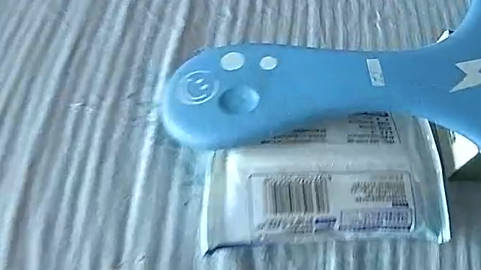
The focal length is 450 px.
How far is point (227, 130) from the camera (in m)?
0.18
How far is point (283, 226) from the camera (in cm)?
17.5
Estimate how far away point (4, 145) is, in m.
0.19
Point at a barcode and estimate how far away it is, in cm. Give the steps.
Position in the image: (288, 193)
Edges: (263, 196), (328, 194)
Size in pixels = √((328 − 263)² + (196 − 194)²) = 65 px
Physical size ≈ 2.6 cm
Distance from the camera = focal length × physical size / size in pixels = 450 × 2.6 / 65 = 18.0 cm
